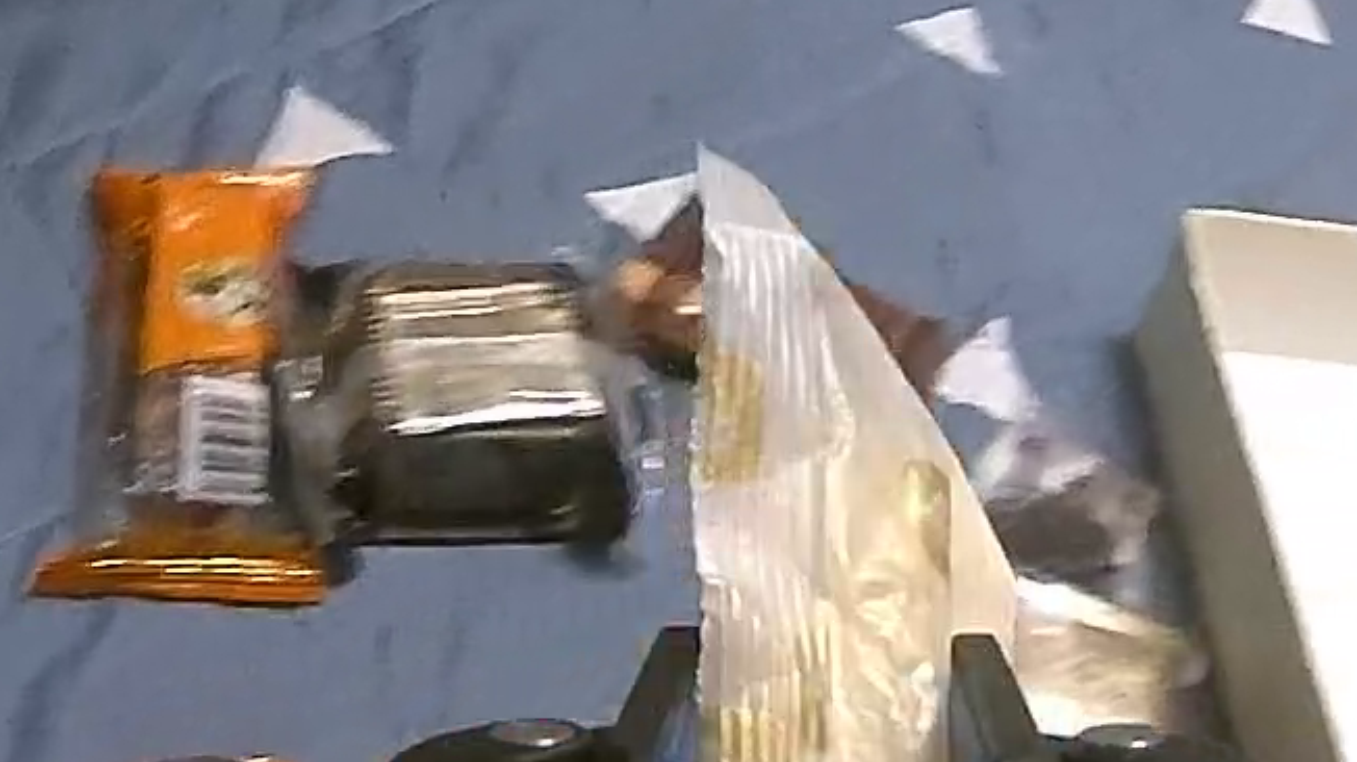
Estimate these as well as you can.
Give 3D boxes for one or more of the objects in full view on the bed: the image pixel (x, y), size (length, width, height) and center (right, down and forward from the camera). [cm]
- orange snack package: [190, 488]; [11.0, 6.2, 2.3]; [-11.2, -0.4, 34.8] cm
- black wrapped snack: [450, 402]; [6.8, 5.3, 2.2]; [-4.9, 0.4, 35.6] cm

